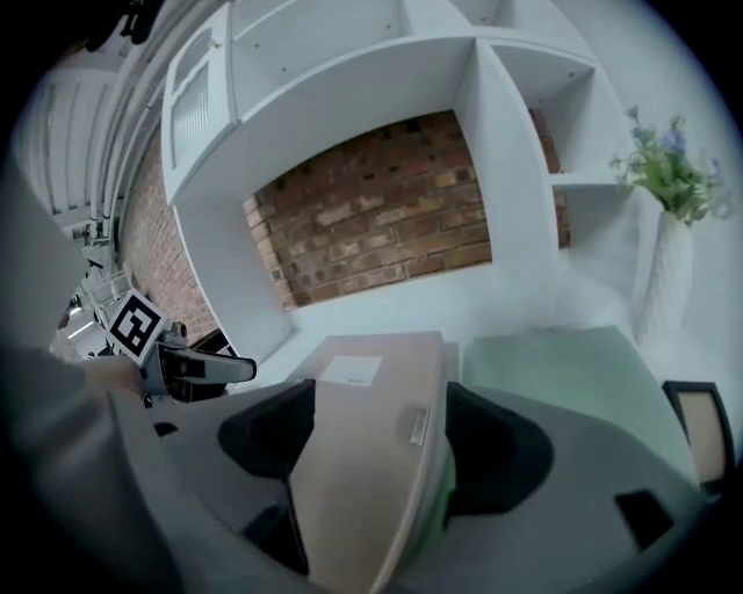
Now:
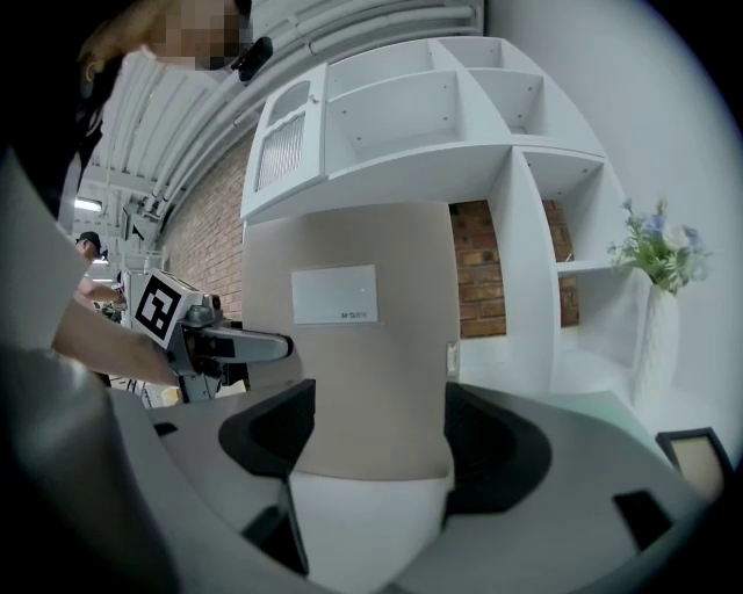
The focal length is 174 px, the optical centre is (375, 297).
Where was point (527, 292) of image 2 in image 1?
[514, 213]
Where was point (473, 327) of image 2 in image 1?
[455, 257]
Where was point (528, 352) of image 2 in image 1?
[519, 281]
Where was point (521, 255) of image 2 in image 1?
[503, 169]
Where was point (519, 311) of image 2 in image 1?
[505, 235]
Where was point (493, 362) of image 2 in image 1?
[482, 293]
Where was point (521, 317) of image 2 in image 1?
[509, 242]
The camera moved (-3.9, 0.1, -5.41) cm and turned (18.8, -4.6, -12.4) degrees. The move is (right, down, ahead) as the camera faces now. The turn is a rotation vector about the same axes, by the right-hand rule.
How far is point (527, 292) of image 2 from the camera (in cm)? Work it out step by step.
In image 1: (514, 213)
Lens distortion: too large to triangulate
Depth by eye ≈ 30.9 cm
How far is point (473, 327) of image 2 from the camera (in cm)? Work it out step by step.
In image 1: (455, 257)
Lens distortion: small
Without the rotation = (455, 257) rotated by (-18.8, 4.6, 12.4) degrees = (473, 334)
Parallax in y = 334 - 327 = 7 px, too small to triangulate
Depth by eye ≈ 53.4 cm
